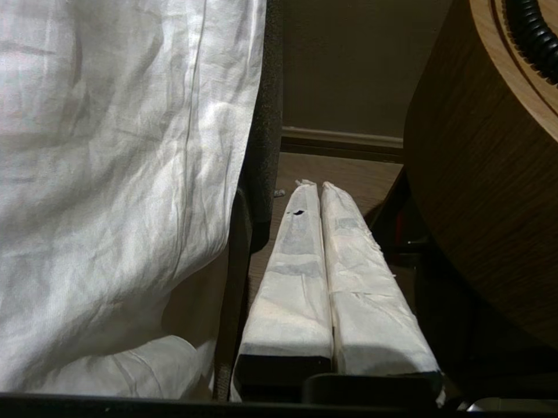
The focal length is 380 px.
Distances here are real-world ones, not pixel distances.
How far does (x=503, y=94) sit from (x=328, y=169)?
2.093 feet

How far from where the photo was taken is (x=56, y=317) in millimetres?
134

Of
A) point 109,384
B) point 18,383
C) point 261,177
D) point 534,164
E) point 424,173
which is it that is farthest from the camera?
point 261,177

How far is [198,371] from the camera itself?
23.2 cm

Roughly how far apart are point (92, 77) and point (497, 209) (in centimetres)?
24.2

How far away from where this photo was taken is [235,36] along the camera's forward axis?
214 millimetres

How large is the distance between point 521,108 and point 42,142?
22.5cm

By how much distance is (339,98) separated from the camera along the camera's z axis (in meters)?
0.74

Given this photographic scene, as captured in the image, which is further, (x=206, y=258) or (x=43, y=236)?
(x=206, y=258)

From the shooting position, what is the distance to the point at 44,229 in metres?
0.14

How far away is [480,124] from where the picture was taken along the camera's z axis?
0.23m

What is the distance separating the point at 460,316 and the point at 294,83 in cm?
54.1

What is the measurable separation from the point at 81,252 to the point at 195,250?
61 mm

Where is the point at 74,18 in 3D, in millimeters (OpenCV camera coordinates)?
(-78, -73, 146)

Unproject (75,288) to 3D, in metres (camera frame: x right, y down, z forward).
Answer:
(-0.076, 0.030, 0.143)

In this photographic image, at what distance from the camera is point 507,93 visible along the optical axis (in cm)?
20.6

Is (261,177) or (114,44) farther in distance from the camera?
(261,177)

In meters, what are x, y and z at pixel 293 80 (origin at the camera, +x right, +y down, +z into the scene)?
(0.029, -0.237, 0.706)

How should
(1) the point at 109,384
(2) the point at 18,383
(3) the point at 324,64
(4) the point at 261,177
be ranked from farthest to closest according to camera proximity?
(3) the point at 324,64 > (4) the point at 261,177 > (1) the point at 109,384 > (2) the point at 18,383

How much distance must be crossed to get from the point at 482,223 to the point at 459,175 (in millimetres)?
38

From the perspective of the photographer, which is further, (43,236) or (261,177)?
(261,177)

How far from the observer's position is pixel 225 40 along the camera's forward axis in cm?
21.3

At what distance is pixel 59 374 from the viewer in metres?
0.14
